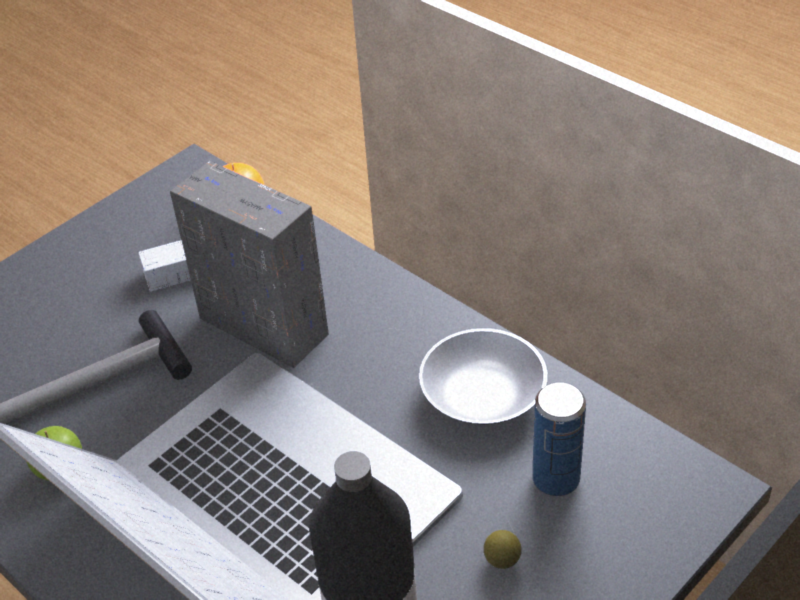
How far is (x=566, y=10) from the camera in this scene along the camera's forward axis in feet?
11.283

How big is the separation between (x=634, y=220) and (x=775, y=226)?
240 mm

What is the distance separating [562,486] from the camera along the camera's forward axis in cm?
132.6

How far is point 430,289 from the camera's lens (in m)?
1.590

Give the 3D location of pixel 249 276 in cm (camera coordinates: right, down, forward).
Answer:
(-17.7, -2.8, 143.3)

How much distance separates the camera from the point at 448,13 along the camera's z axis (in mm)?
1837

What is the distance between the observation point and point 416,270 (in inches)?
90.39

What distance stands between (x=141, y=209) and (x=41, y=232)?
1215 millimetres

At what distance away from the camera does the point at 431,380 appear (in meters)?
1.449

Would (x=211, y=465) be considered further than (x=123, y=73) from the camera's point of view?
No

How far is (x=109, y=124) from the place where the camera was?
3.160 m

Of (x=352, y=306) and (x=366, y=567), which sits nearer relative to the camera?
(x=366, y=567)

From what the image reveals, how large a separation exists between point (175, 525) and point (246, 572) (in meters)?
0.089

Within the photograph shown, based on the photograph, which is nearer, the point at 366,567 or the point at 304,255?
the point at 366,567

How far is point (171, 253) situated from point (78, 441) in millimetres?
322

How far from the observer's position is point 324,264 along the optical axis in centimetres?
163.6

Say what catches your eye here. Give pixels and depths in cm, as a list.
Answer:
- can [558,438]: 126.9 cm
- bottle [362,537]: 101.1 cm

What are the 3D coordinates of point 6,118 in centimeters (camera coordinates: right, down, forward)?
(-103.3, -47.7, 320.4)
